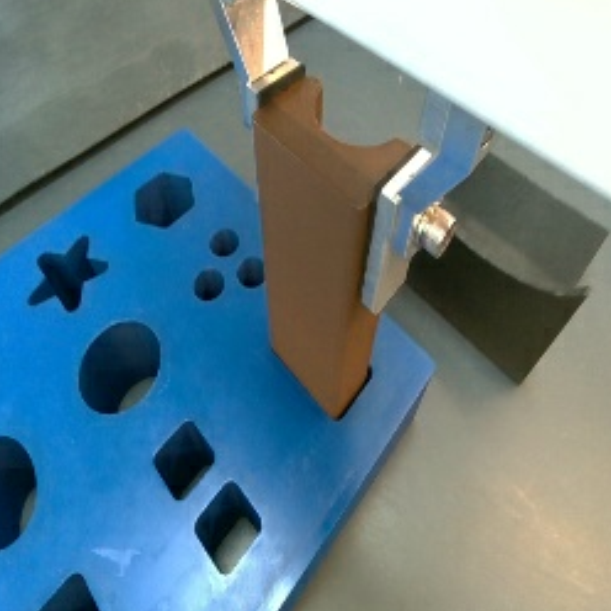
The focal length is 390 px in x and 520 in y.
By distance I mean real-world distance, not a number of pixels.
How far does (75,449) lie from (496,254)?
11.29 inches

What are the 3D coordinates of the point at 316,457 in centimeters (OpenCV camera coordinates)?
(0.5, 5.2, 17.7)

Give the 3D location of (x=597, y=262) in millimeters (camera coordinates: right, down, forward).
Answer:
(227, -25, 300)

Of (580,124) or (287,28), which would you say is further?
(287,28)

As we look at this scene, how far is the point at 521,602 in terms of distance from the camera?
0.640 feet

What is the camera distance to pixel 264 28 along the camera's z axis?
0.422ft

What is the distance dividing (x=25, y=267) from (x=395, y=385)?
8.65 inches

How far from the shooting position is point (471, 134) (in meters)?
0.089

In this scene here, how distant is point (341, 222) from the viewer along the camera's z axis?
0.118 m

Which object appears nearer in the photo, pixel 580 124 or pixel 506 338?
pixel 580 124

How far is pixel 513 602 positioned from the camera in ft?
0.640

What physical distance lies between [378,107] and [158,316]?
0.940 ft

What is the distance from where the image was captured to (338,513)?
16.6cm

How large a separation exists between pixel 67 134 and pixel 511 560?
41.7 cm

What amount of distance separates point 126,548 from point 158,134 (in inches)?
11.96

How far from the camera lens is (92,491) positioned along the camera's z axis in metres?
0.168

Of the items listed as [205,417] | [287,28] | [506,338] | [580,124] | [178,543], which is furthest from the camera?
[287,28]

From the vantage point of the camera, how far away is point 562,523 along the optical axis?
213mm

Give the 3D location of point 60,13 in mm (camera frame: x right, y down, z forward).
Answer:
(-214, -191, 333)

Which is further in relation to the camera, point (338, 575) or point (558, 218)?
point (558, 218)

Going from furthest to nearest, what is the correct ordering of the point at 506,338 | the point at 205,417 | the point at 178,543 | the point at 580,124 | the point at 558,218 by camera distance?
1. the point at 558,218
2. the point at 506,338
3. the point at 205,417
4. the point at 178,543
5. the point at 580,124

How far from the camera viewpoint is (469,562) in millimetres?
203

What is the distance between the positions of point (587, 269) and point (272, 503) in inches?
10.97
